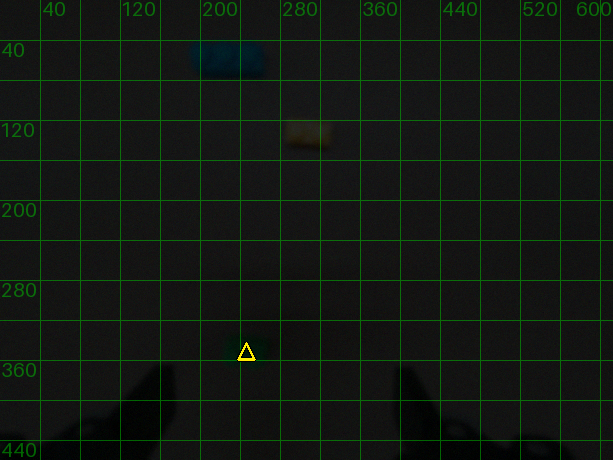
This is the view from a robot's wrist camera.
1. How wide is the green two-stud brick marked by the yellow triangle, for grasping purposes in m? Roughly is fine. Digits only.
0.06
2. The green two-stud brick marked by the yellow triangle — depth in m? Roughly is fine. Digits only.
0.55
